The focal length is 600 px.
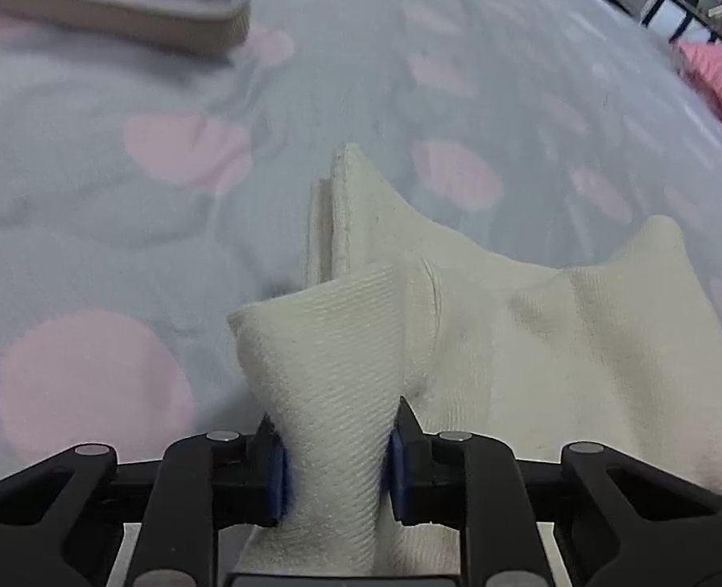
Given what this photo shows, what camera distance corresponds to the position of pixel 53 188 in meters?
0.24

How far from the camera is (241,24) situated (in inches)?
13.15

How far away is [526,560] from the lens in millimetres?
66

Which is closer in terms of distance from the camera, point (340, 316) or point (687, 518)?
point (687, 518)

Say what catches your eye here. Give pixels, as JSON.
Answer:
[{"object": "cream ribbed knit garment", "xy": [565, 342]}]

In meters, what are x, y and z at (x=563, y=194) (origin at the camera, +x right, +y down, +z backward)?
(0.165, -0.079, -0.463)

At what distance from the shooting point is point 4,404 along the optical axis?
0.575 ft

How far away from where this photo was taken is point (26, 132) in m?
0.25

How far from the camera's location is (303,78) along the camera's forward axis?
15.48 inches

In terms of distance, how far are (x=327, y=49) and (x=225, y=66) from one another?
112 mm

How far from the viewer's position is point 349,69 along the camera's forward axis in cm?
43.5

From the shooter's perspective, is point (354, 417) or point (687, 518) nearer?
point (687, 518)

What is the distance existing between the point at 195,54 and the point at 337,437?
312 millimetres

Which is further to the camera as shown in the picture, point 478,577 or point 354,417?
point 354,417

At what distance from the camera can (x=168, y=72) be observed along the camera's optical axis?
328 mm

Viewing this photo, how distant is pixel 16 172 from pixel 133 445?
0.14 m

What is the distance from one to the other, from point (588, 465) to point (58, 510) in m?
0.08

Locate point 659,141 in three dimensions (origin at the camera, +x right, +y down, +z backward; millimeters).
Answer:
(419, -208, -742)
